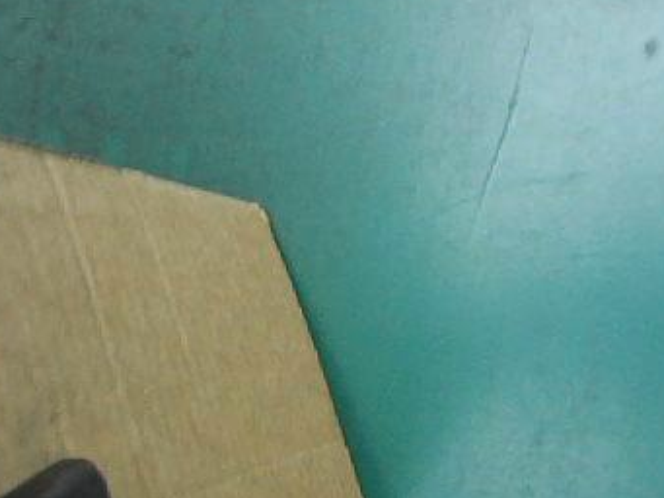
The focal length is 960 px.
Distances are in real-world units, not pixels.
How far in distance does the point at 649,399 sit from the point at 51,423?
0.499ft

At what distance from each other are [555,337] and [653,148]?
5.5 cm

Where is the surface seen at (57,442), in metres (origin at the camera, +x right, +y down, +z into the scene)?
(-0.042, 0.030, 0.155)

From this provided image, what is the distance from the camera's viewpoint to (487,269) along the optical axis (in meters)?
0.254

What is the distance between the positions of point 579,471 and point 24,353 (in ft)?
0.496

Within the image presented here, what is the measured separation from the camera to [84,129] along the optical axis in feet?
0.961

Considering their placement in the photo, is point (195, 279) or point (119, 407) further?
point (195, 279)

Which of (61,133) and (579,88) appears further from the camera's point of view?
(61,133)

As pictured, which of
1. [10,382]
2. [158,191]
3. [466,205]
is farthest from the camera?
[466,205]

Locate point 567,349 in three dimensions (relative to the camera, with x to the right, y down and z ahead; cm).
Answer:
(6.2, 2.6, 24.8)

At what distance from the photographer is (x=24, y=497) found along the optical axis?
0.110m

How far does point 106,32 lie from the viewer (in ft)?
0.951

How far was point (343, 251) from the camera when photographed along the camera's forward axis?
0.268 meters

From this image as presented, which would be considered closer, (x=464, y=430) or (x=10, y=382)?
(x=10, y=382)

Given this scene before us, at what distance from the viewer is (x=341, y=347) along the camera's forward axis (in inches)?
10.59

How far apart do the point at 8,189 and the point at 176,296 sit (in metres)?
0.048

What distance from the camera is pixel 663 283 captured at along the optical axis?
239 mm

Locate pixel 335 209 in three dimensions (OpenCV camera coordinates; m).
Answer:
(0.001, -0.011, 0.268)

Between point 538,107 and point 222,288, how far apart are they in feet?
0.306

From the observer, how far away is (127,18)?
287 millimetres

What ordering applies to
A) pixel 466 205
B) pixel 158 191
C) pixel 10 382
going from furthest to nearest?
1. pixel 466 205
2. pixel 158 191
3. pixel 10 382

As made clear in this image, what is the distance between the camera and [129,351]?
0.183 metres

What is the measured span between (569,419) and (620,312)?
0.104 ft
